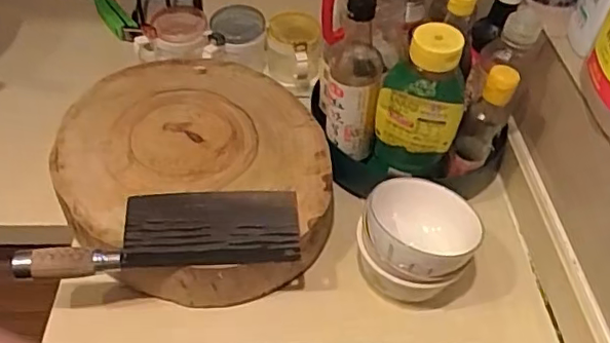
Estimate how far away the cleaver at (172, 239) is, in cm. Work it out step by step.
Endpoints: (12, 255), (300, 235)
True size ~ 30.6 cm
Apparent size = sqrt((300 - 12)**2 + (255 - 235)**2) = 289 px
Focal length ~ 580 px
Depth = focal length * true size / apparent size = 580 * 30.6 / 289 = 61.4 cm
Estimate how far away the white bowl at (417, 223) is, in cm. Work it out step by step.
Endpoints: (365, 227), (483, 227)
True size ~ 12.9 cm
Apparent size = 483 - 365 = 118 px
Depth = focal length * true size / apparent size = 580 * 12.9 / 118 = 63.4 cm
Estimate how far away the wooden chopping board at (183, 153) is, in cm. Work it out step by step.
Endpoints: (51, 181), (332, 181)
True size ~ 35.4 cm
Apparent size = 332 - 51 = 281 px
Depth = focal length * true size / apparent size = 580 * 35.4 / 281 = 73.1 cm
